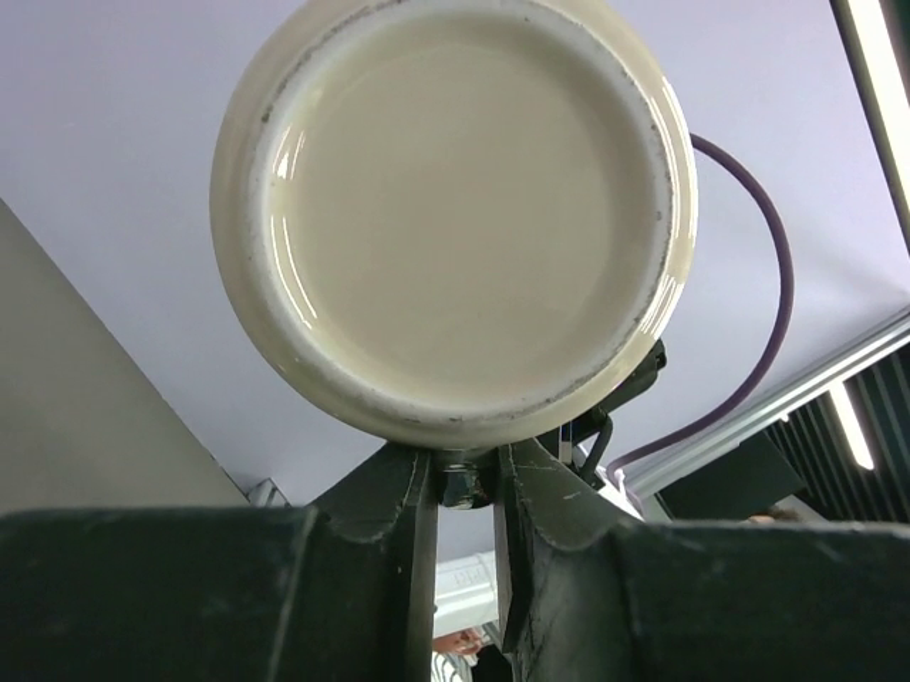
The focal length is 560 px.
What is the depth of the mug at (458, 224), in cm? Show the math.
True span ≈ 8.1 cm
Opposite edges: (212, 224), (694, 224)
Span in pixels = 694 - 212 = 482 px
Depth = focal length · true span / span in pixels = 560 · 8.1 / 482 = 9.4 cm
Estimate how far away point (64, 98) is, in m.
0.59
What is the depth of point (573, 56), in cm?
8.8
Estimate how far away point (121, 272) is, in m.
0.64
